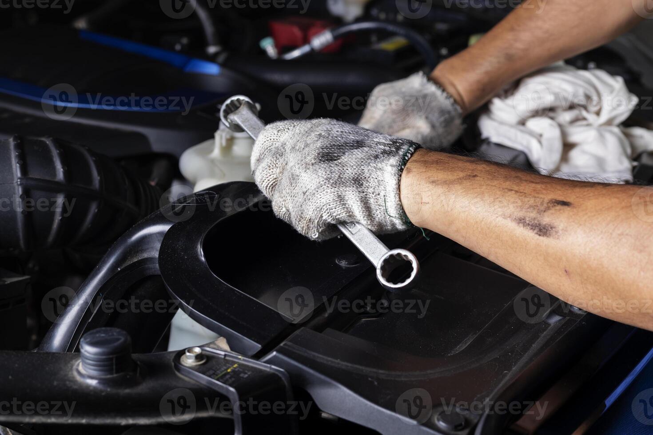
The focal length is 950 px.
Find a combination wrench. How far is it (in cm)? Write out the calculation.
Pixel: (359, 234)
Edge pixels: (226, 101), (410, 285)
Size in the image = √((410 − 226)² + (285 − 101)²) = 260 px
Actual size ≈ 21.2 cm
Depth = focal length × actual size / size in the image = 950 × 21.2 / 260 = 77.5 cm
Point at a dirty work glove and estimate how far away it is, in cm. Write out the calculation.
Pixel: (331, 175)
Edge pixels: (251, 158), (397, 190)
Size in the image = √((397 − 251)² + (190 − 158)²) = 149 px
Actual size ≈ 12.4 cm
Depth = focal length × actual size / size in the image = 950 × 12.4 / 149 = 79.1 cm
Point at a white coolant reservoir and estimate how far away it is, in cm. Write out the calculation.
Pixel: (207, 175)
Edge pixels: (183, 347), (224, 126)
Size in the image = √((224 − 183)² + (347 − 126)²) = 225 px
Actual size ≈ 23.1 cm
Depth = focal length × actual size / size in the image = 950 × 23.1 / 225 = 97.5 cm
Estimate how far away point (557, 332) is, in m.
0.727
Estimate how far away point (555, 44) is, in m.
1.072
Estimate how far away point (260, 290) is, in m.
0.770
